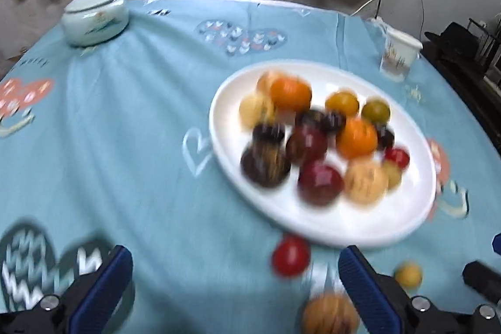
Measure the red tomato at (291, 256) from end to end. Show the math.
True span ~ 3.3 cm
Edges: (279, 276), (303, 239)
Apparent span = sqrt((303 - 279)**2 + (276 - 239)**2) = 44 px
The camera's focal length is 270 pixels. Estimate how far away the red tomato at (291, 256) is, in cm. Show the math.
Depth = focal length * true span / apparent span = 270 * 3.3 / 44 = 20.2 cm
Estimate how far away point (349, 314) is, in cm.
14.9
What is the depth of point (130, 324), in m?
0.164
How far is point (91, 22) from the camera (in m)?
0.371
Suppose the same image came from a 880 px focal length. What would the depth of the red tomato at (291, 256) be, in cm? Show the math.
Depth = focal length * true span / apparent span = 880 * 3.3 / 44 = 66.0 cm
